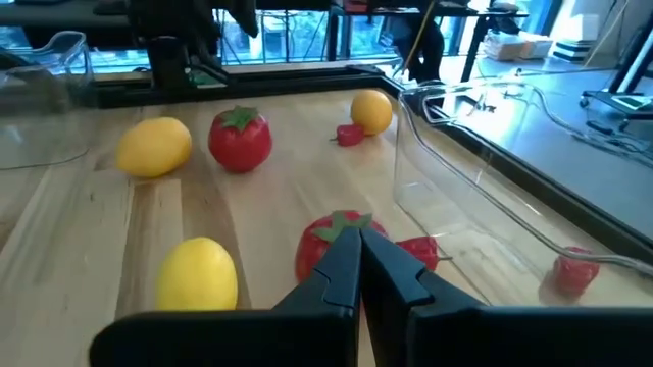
1. If this photo were flipped upside down, would the yellow lemon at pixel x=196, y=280 appear above the tomato at pixel x=239, y=134? Answer in JSON.
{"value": "yes"}
2. To get the yellow lemon out of the picture by the shortest sideways route, do I slide it right or left? Answer in JSON.
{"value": "left"}
3. If this photo were converted to a disparity image with closer points shown lighter, which would be darker, the tomato at pixel x=239, y=134 or the yellow lemon? Answer in JSON.
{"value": "the tomato"}
4. Would someone who claims the yellow lemon lies right of the image centre be mistaken? Answer in JSON.
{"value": "yes"}
5. If the camera fired its flash, would the yellow lemon catch more of that light than the tomato at pixel x=239, y=134? Answer in JSON.
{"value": "yes"}
6. With y pointing up, when moving the mouse from the yellow lemon to the tomato at pixel x=239, y=134, is the vertical offset negative or positive? Answer in JSON.
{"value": "positive"}
